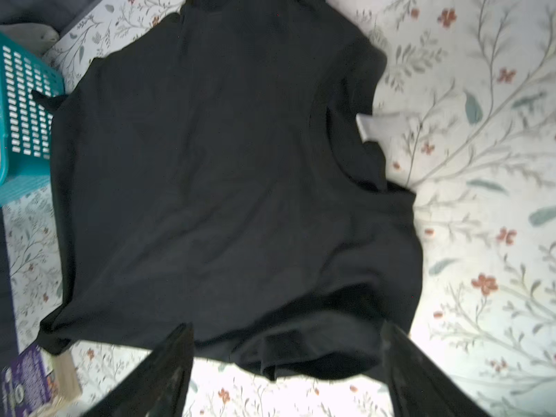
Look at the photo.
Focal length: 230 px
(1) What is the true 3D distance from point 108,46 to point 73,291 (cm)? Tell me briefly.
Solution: The real-world distance between point 108,46 and point 73,291 is approximately 41.8cm.
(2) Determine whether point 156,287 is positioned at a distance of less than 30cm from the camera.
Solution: no
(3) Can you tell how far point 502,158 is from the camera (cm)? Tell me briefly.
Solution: The distance between the lens and point 502,158 is 20.8cm.
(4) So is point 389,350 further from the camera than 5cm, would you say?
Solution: yes
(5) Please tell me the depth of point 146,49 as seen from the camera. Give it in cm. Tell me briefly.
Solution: From the lens, point 146,49 is about 38.6cm away.
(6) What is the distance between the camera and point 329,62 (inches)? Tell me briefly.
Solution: The z-distance from the camera to point 329,62 is 10.5in.
